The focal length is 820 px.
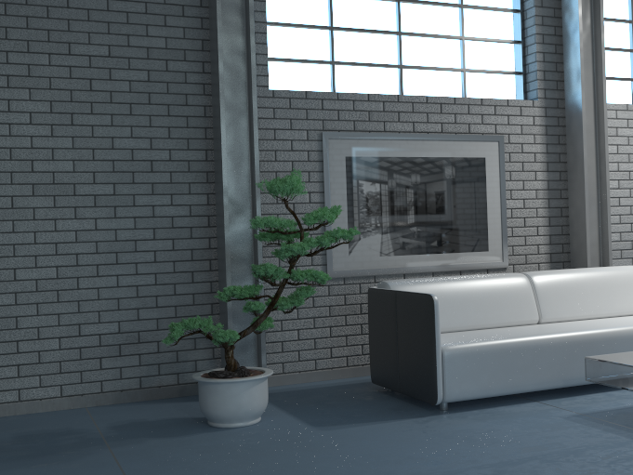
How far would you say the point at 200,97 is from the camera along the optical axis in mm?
5419

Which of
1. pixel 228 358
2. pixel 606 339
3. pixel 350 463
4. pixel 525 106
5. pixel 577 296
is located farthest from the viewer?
pixel 525 106

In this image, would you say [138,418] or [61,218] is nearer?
[138,418]

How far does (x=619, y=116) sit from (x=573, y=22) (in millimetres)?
947

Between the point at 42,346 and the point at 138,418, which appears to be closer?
the point at 138,418

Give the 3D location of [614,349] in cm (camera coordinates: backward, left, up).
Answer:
(-489, -180, -68)

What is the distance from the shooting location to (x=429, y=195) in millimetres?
6001

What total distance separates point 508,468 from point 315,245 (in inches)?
60.1

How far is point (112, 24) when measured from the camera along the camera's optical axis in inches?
206

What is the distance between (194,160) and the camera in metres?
5.40

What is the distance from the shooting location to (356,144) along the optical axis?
19.0 feet

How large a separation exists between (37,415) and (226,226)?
5.15 ft

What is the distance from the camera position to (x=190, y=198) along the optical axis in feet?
17.7

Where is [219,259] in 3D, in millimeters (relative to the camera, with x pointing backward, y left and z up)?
(-5295, 614, -142)

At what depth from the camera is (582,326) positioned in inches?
197

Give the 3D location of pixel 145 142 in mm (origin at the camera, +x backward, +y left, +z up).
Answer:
(-5291, 1082, 601)

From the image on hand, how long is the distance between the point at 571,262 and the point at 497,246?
0.64 m

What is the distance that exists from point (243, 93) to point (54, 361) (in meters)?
2.02

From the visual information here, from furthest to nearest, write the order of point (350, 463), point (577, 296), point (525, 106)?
point (525, 106) > point (577, 296) > point (350, 463)

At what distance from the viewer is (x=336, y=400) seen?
16.4ft

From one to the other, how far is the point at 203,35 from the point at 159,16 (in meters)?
0.30

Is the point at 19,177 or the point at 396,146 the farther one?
the point at 396,146

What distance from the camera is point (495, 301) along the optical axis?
17.3 feet
